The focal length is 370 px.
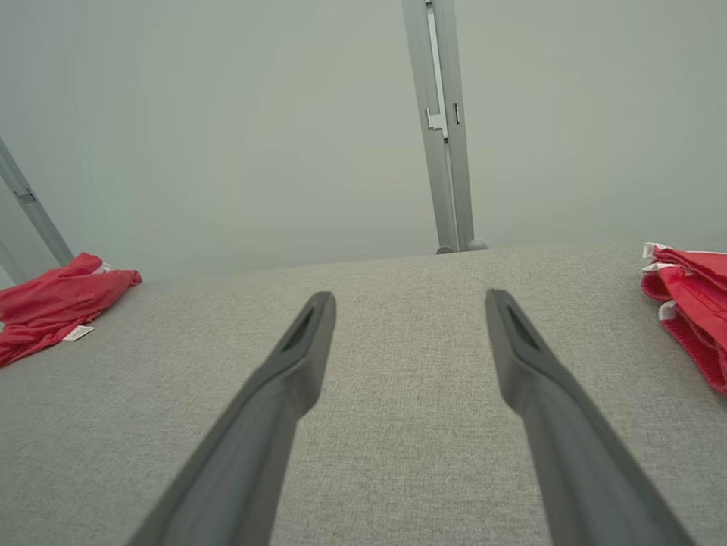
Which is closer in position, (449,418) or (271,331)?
(449,418)

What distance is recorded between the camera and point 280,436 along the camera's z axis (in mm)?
71

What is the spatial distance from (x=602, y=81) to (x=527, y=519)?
64.2 centimetres

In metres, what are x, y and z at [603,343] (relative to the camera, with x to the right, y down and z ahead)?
(0.177, 0.052, 0.261)

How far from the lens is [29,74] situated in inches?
30.99

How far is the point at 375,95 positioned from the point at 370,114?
0.110 ft

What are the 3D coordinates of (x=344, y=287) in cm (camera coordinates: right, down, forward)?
(-2.1, 1.7, 42.8)

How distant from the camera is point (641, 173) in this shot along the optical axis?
601mm

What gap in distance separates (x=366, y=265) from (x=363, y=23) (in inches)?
16.30

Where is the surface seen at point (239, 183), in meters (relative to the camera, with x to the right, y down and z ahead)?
(-0.256, -0.186, 0.799)

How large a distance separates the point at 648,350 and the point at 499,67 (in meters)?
0.517

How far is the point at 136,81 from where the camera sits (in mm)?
740

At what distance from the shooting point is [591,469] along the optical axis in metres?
0.058

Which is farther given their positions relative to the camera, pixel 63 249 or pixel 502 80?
pixel 63 249

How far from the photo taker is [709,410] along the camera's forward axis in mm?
197

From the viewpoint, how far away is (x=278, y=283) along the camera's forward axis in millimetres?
477

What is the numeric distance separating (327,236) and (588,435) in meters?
0.766

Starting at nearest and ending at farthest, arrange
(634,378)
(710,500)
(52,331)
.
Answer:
(710,500), (634,378), (52,331)

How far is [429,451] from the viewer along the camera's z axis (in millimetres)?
223

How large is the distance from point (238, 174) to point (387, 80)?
0.358m

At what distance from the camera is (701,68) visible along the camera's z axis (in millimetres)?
507

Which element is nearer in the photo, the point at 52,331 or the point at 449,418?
the point at 449,418

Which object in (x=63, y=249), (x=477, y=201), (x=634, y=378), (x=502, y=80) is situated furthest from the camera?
(x=63, y=249)
